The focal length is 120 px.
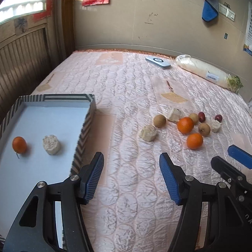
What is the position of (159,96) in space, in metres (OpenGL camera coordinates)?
(0.085, 0.076, -0.287)

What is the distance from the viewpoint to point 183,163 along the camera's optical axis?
0.180 m

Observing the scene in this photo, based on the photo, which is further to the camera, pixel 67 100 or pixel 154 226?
pixel 67 100

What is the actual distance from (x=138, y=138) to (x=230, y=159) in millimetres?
218

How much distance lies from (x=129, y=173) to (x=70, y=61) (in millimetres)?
490

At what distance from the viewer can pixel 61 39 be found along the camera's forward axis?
0.479 meters

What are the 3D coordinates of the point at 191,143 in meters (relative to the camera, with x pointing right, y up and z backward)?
(0.113, -0.029, -0.184)

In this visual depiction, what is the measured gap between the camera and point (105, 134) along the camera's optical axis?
207 mm

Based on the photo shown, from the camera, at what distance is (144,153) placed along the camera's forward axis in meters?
0.190

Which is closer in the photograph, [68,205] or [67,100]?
[68,205]

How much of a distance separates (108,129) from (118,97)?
9.0cm

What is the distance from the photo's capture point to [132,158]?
7.21 inches

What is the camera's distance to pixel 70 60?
1.380ft

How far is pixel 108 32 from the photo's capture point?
1.835 feet

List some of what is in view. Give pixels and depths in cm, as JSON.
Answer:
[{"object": "striped tray", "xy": [86, 124], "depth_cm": 18.4}, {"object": "pale chunk", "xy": [51, 144], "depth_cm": 16.4}]

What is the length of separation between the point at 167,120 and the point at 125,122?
8.7cm

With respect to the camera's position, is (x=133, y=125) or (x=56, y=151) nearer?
(x=56, y=151)

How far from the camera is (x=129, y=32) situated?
1.821ft
